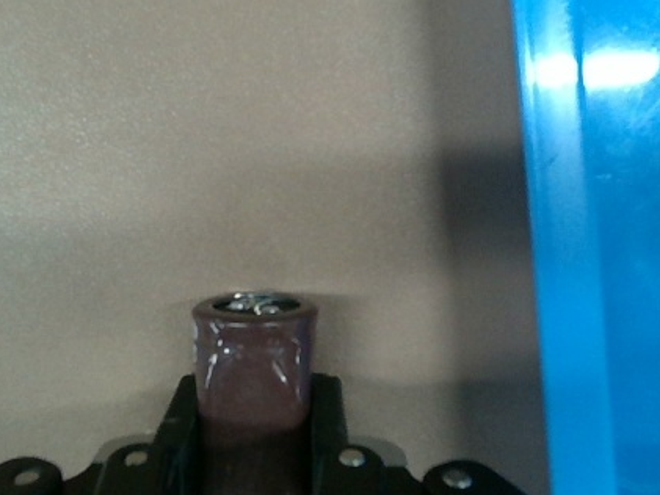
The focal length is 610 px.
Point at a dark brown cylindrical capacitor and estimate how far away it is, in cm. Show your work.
Pixel: (254, 334)
Endpoints: (203, 432), (306, 432)
Size in the image = 306 - 203 = 103 px
Real size ≈ 2.3 cm
Distance from the camera = focal length · real size / size in the image = 610 · 2.3 / 103 = 13.6 cm
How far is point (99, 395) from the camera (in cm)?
16.0
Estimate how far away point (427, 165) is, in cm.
15.7
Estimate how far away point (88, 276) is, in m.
0.16
